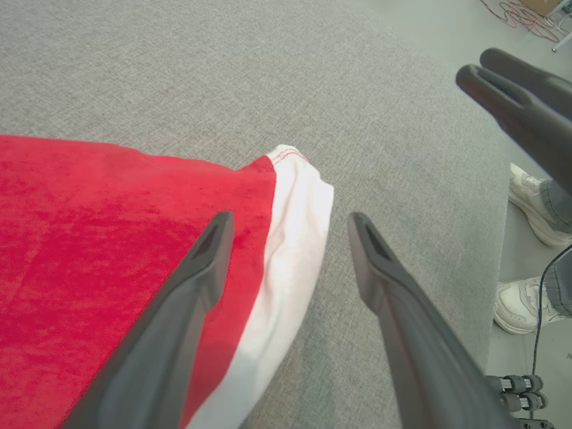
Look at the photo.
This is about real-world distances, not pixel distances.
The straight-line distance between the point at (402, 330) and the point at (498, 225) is 196 millimetres.
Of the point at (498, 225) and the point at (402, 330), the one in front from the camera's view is the point at (402, 330).
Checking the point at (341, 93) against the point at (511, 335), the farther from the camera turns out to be the point at (511, 335).
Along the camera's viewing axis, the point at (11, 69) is 151 millimetres out.
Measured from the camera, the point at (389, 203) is 184 millimetres away.
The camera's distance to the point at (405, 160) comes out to 208 millimetres.
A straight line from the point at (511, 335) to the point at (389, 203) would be 667 millimetres long.
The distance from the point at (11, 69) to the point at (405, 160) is 250 millimetres.
